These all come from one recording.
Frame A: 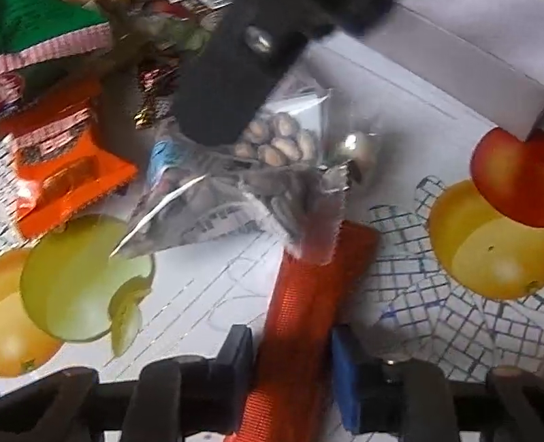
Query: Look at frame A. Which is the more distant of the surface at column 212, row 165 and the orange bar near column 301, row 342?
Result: the surface at column 212, row 165
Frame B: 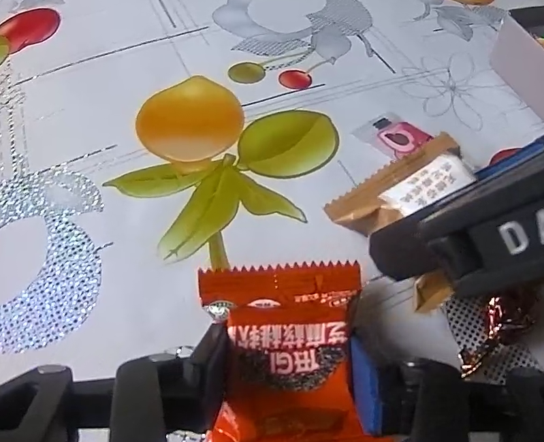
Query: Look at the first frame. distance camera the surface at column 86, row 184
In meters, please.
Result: 0.198 m
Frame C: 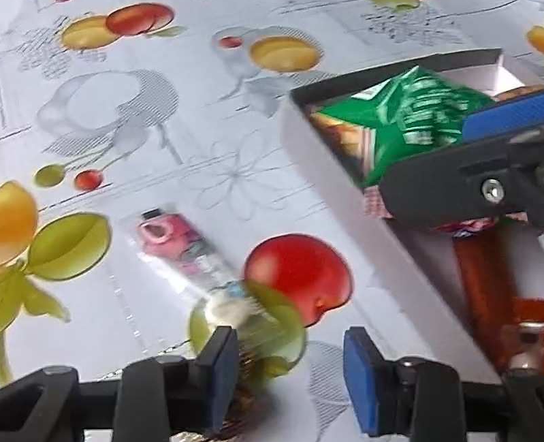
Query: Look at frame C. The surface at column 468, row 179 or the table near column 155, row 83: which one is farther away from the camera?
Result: the table near column 155, row 83
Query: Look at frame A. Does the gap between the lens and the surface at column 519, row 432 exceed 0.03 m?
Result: yes
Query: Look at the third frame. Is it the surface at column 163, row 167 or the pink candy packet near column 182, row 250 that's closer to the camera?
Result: the pink candy packet near column 182, row 250
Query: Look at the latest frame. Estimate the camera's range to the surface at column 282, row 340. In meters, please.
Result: 0.231 m
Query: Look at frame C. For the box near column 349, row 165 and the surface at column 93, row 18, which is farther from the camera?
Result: the surface at column 93, row 18
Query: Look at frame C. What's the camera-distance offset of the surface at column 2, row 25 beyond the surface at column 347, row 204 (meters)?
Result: 0.148 m
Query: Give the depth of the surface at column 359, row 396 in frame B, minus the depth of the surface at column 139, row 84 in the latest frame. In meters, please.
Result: -0.226 m
